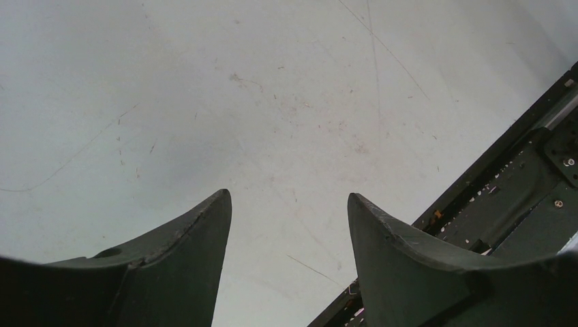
How far from the camera would you say point [274, 219] is? 12.9 inches
How far into the scene is point [286, 82], counting from the camera? 13.8 inches
What is the direct line distance between point [279, 253] and point [240, 243]? 1.7 inches
Tell me the distance from the viewpoint to point [195, 208]. 4.6 inches
Roughly how far is point [286, 82] from point [195, 208] in the actual scene? 10.4 inches
